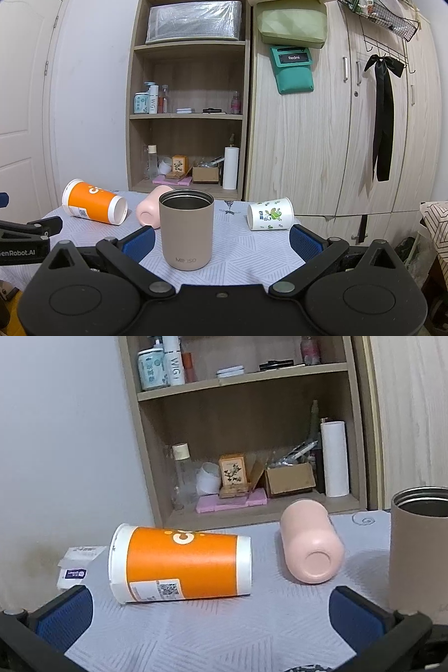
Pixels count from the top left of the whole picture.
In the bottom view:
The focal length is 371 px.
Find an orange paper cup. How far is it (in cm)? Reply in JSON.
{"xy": [183, 564], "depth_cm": 34.7}
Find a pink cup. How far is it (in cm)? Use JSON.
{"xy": [311, 544], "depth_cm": 34.7}
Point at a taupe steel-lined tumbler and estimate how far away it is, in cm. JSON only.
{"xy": [433, 554], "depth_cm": 23.2}
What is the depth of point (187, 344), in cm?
97.6
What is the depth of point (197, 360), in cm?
98.8
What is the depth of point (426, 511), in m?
0.263
